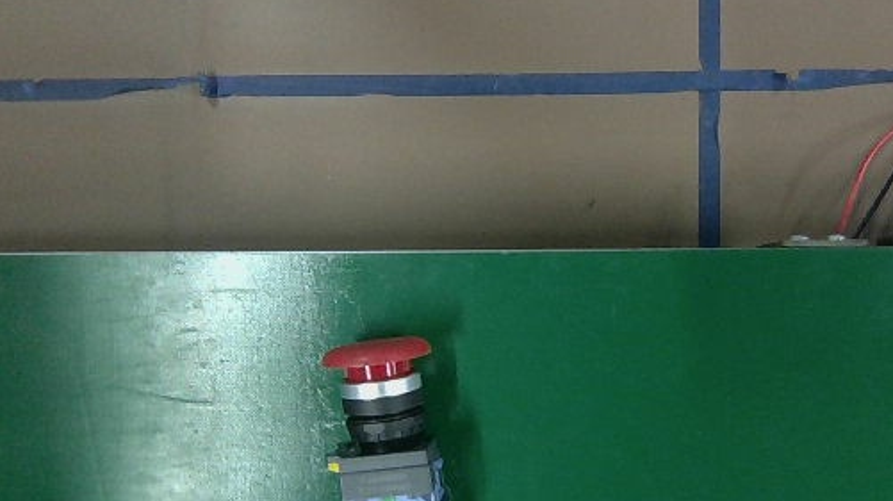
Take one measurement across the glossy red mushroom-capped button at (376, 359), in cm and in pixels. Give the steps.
Actual span ~ 3.7 cm
Edges: (325, 365), (428, 354)
Apparent span = sqrt((428 - 325)**2 + (365 - 354)**2) = 104 px
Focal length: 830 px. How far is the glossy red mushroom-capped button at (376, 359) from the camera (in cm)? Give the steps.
Depth = focal length * actual span / apparent span = 830 * 3.7 / 104 = 29.5 cm
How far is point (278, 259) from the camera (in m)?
0.319
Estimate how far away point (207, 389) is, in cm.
31.9
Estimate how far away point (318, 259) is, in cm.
31.8
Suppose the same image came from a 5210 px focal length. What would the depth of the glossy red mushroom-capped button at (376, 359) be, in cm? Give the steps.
Depth = focal length * actual span / apparent span = 5210 * 3.7 / 104 = 185.4 cm
